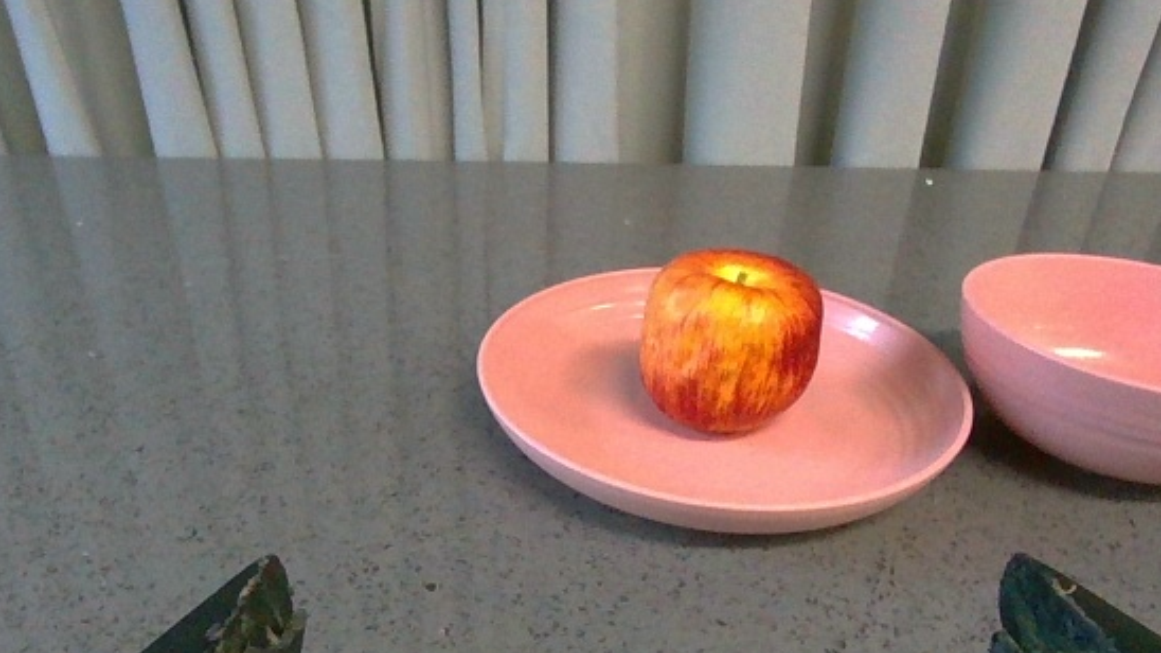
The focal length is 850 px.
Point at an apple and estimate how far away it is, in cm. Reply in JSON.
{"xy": [731, 329], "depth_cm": 29.8}
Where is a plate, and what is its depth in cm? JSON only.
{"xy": [882, 418], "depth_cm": 34.4}
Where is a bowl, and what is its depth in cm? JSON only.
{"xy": [1060, 382], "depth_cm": 29.4}
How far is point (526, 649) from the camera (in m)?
0.242
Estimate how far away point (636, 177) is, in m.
0.683
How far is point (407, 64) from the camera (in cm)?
67.2
